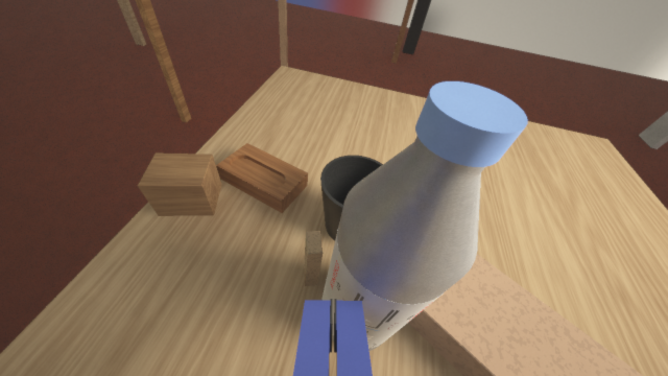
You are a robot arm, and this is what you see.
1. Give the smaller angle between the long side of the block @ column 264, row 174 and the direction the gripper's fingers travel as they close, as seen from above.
around 29 deg
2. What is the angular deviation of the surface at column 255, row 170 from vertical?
around 90 deg
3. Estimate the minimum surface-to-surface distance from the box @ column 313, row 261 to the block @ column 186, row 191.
around 11.8 cm
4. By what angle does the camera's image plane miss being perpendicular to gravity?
around 42 deg
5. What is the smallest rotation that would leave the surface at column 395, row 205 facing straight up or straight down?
around 64 deg
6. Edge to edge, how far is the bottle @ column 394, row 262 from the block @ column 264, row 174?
around 9.9 cm
